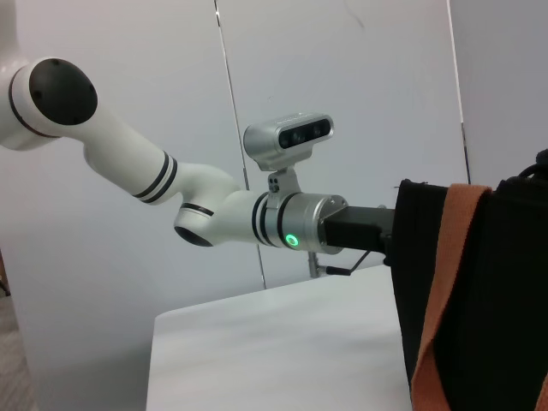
> is the bag at (497, 300) more distant from the lens than point (190, 140)
No.
> Check: point (259, 284) nearer than 2000 millimetres to camera?
Yes.
> Camera-to-point (351, 312) range? Give it in mm.
742 millimetres.
> What depth would a depth sensor at the camera report for point (23, 178)? Give it in mm.
818 millimetres.
